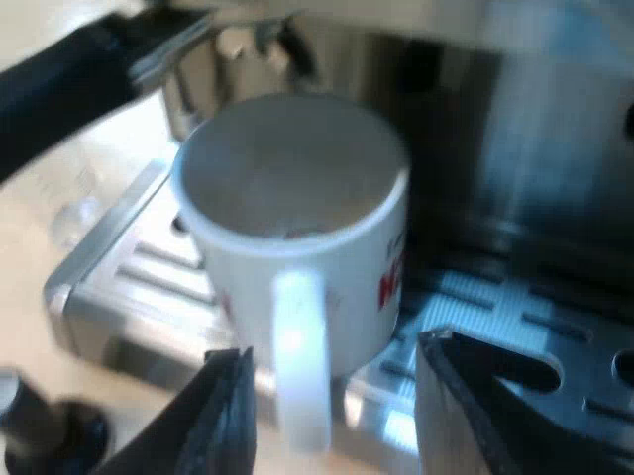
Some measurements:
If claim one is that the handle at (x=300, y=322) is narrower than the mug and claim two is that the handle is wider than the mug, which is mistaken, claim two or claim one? Claim two.
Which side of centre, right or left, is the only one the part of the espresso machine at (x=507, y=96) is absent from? Left.
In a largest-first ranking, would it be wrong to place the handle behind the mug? No.
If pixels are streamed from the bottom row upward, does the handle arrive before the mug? Yes.
